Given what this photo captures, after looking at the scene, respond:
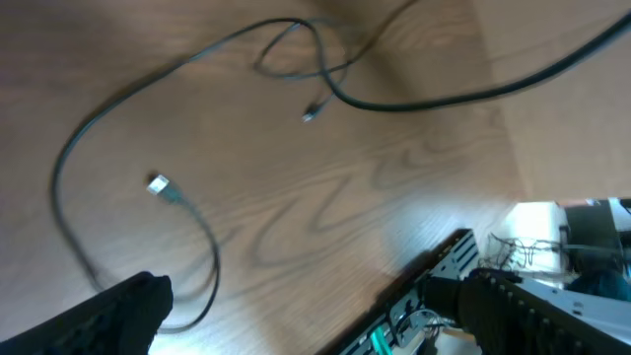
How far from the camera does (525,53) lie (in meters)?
0.790

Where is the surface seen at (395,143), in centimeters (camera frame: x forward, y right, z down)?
(57.0, 13.8, -6.1)

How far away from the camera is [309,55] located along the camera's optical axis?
0.469 meters

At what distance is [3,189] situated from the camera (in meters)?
0.254

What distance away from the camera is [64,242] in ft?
0.898

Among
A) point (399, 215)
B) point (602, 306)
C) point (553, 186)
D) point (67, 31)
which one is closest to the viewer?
point (67, 31)

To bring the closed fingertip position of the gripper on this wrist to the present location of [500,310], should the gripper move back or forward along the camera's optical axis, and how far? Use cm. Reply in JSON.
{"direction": "back", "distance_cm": 1.9}

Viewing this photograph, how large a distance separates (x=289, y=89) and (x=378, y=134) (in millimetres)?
181

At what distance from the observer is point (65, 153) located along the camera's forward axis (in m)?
0.281

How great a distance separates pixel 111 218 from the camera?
0.297m

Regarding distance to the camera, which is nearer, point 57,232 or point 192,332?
point 57,232

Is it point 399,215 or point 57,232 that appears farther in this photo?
point 399,215

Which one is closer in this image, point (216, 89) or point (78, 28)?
point (78, 28)

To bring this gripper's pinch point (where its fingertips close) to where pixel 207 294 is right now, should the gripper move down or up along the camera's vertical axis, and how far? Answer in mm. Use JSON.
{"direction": "down", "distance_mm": 92}

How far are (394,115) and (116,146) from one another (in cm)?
43.6

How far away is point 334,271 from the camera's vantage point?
453 millimetres

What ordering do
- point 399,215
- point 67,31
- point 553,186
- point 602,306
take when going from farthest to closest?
point 553,186, point 399,215, point 602,306, point 67,31

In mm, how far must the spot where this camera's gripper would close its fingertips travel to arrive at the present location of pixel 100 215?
280

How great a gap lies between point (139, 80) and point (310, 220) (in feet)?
0.848

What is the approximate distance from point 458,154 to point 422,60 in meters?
0.216

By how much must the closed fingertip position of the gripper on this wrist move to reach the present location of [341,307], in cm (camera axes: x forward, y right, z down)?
(35.9, 3.5, 15.0)

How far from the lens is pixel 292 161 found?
1.409 ft

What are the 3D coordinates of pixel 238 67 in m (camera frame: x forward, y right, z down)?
(0.395, -0.099, -0.136)

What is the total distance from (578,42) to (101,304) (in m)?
0.957

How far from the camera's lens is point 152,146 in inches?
12.81

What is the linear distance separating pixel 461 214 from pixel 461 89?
29.3cm

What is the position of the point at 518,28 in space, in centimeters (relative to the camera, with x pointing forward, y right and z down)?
(78.3, 49.4, -37.0)
